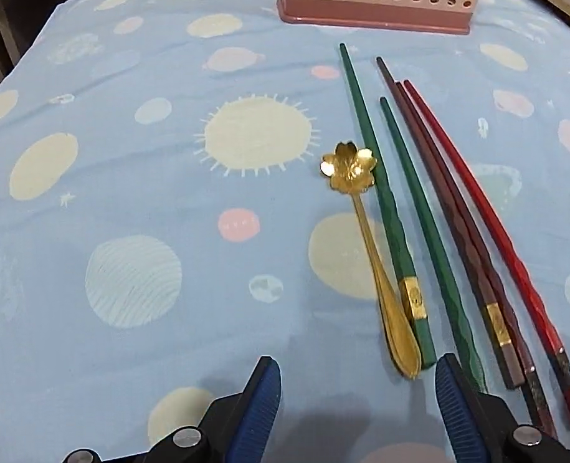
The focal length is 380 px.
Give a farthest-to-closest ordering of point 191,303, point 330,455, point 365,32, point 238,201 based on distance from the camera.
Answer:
point 365,32
point 238,201
point 191,303
point 330,455

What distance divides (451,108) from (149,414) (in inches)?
9.91

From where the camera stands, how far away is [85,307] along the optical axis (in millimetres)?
157

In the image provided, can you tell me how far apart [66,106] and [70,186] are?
0.08 meters

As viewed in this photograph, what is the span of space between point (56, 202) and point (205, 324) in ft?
0.39

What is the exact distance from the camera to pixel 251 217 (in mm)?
184

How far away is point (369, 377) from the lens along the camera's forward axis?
14.1 cm

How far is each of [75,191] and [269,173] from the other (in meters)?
0.11

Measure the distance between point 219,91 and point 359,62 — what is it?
0.10 meters

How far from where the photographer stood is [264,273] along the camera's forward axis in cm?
16.7

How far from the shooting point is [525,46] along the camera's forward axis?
31.5 cm

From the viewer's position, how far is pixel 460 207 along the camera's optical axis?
0.18 metres

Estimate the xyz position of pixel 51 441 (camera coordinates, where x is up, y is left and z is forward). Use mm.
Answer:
(-84, 105, 123)

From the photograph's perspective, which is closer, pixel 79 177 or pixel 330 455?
pixel 330 455

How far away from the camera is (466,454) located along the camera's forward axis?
0.07 meters

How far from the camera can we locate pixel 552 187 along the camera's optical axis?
200mm

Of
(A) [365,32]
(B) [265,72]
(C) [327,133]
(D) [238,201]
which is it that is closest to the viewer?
(D) [238,201]

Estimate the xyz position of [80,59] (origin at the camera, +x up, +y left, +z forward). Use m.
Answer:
(0.148, 0.182, 0.274)

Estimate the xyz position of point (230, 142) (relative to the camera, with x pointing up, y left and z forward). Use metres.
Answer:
(0.050, 0.031, 0.211)

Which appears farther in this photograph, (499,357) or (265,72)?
(265,72)

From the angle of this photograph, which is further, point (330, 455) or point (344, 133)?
point (344, 133)

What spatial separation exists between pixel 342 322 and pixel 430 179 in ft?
0.32

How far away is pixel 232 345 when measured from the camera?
149 millimetres
